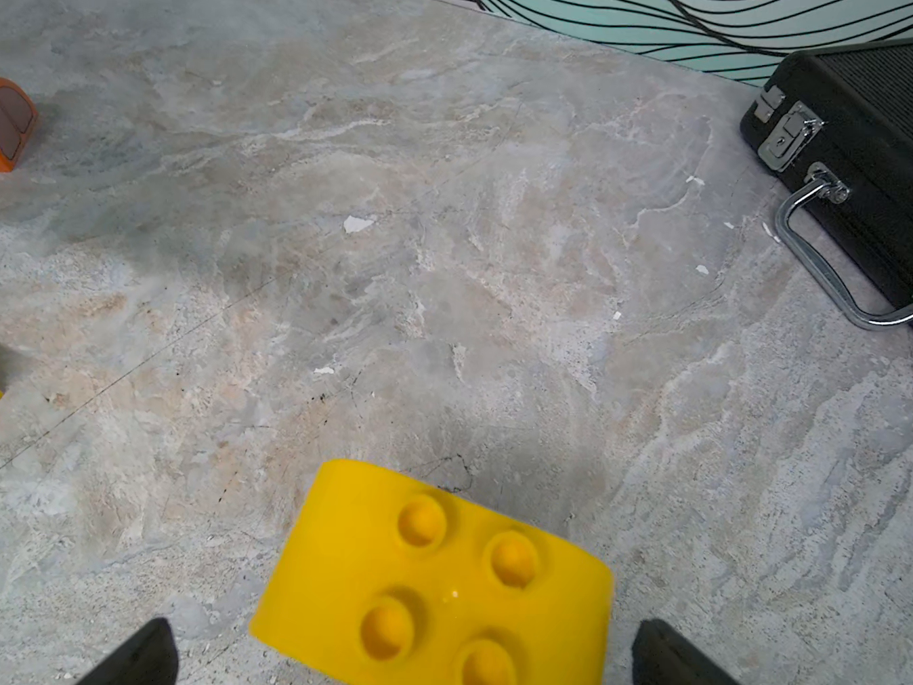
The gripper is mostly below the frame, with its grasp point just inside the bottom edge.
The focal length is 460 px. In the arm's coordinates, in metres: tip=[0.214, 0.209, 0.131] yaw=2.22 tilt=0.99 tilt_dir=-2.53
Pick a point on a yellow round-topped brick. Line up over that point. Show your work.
Yellow round-topped brick: pixel (433, 620)
Where the gripper would land: (402, 647)
Error right in the picture ≈ 0.003 m
Error up in the picture ≈ 0.003 m
Picture right, in the arm's axes = (cos(yaw), sin(yaw)) = (cos(2.22), sin(2.22)) = (-0.605, 0.797)
Picture up, in the arm's axes = (-sin(yaw), cos(yaw)) = (-0.797, -0.605)
Move = error right · picture right + error up · picture up = 0.003 · (-0.605, 0.797) + 0.003 · (-0.797, -0.605) = (-0.004, 0.001) m
Goal = tip + move = (0.214, 0.209) + (-0.004, 0.001) = (0.210, 0.210) m
Distance to move = √((-0.004)² + 0.001²) = 0.004 m
Lined up to begin with (within 0.02 m)? 0.004 < 0.02, so yes
